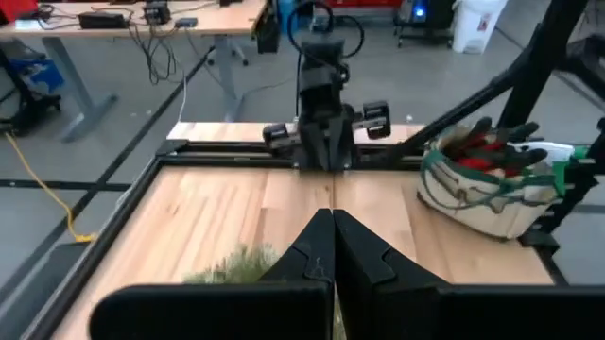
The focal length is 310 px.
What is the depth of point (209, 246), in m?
0.53
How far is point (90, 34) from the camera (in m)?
1.78
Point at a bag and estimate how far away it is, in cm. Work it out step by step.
Location: (494, 203)
Edges: (425, 157), (543, 212)
Apparent span = √((543 − 425)² + (212 − 157)²) = 130 px
Real span ≈ 19.4 cm
Distance = focal length × real span ÷ apparent span = 310 × 19.4 ÷ 130 = 46.3 cm
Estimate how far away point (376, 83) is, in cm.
295.6
